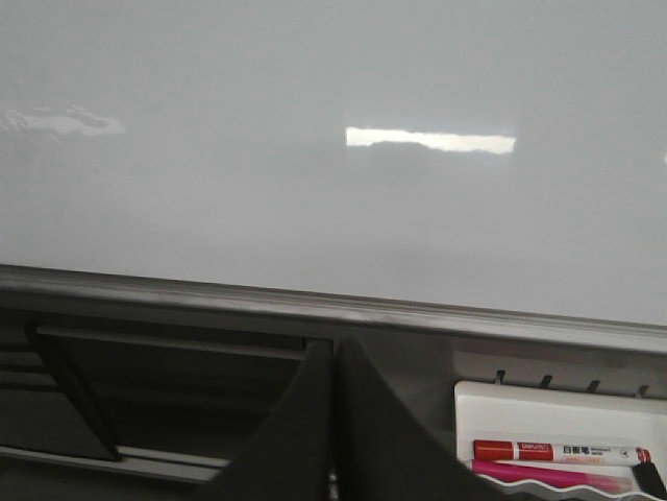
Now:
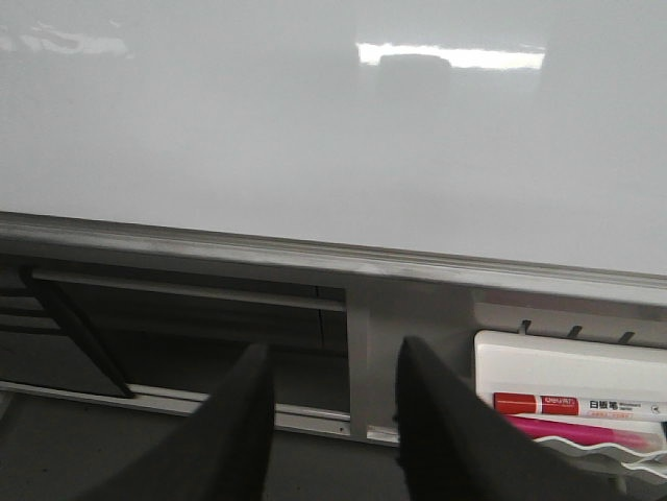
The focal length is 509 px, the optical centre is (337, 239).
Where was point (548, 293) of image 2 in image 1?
[514, 338]
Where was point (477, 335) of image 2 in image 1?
[457, 385]
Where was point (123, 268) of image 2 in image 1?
[125, 323]
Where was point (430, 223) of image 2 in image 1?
[409, 275]
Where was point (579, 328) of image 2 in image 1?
[550, 377]
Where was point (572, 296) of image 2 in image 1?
[535, 340]
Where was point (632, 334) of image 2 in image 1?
[598, 382]
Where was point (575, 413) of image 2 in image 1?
[550, 459]
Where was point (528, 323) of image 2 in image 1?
[503, 372]
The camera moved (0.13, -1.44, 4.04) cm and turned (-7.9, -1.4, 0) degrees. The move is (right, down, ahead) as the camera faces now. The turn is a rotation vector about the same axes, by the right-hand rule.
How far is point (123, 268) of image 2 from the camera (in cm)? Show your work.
Match in image 1: (125, 323)
Lens distortion: small
Without the rotation = (125, 323) rotated by (7.9, 1.4, 0) degrees = (142, 252)
Disparity in x = 142 - 123 = 19 px
Pixels from centre = 142 - 337 = -195 px
Depth = (focal length · move right - pixels from centre · move ahead) / disparity = (509 · 0.13 - (-195) · 4.04) / 19 = (66.17 - (-787.8)) / 19 = 853.97 / 19 = 44.9 cm
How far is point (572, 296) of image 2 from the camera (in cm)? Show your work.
Match in image 1: (535, 340)
Lens distortion: small
Without the rotation = (535, 340) rotated by (7.9, 1.4, 0) degrees = (546, 269)
Disparity in y = 269 - 296 = -27 px
Pixels from centre = 269 - 239 = 30 px
Depth = (focal length · move down - pixels from centre · move ahead) / disparity = (509 · (-1.44) - 30 · 4.04) / (-27) = (-732.96 - 121.2) / (-27) = -854.16 / (-27) = 31.6 cm
